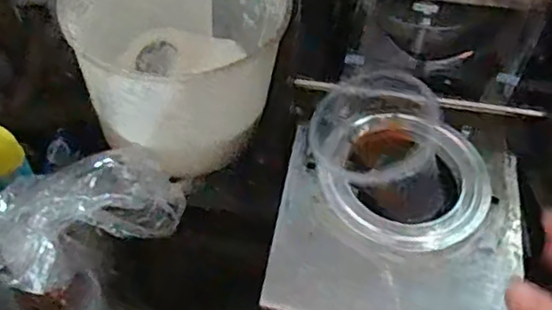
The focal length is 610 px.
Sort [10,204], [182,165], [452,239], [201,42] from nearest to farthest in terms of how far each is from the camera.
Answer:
[452,239]
[10,204]
[182,165]
[201,42]

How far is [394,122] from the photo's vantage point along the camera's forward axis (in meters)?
0.511

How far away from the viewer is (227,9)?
26.48 inches

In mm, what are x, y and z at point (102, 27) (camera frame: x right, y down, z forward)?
(-190, -139, 644)

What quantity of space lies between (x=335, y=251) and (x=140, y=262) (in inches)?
22.45

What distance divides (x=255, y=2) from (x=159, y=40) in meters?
0.129

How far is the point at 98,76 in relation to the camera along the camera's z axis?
1.720 ft

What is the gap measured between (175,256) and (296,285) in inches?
22.06

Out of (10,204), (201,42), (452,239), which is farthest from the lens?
(201,42)

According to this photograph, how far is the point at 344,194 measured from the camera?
1.630ft

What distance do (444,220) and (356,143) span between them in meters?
0.087

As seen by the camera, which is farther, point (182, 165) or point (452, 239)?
point (182, 165)

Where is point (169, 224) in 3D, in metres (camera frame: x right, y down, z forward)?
(-0.100, 0.063, 0.565)

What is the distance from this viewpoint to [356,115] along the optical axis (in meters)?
0.511

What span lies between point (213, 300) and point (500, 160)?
57.8 cm

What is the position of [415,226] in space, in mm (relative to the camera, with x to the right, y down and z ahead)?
(102, 52, 488)

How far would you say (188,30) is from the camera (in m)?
0.693

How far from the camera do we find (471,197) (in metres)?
0.493

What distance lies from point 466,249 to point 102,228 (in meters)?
0.282

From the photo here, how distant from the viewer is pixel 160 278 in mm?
978

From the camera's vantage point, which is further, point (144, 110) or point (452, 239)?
point (144, 110)

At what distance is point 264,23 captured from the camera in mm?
634

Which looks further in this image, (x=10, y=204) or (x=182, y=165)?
(x=182, y=165)
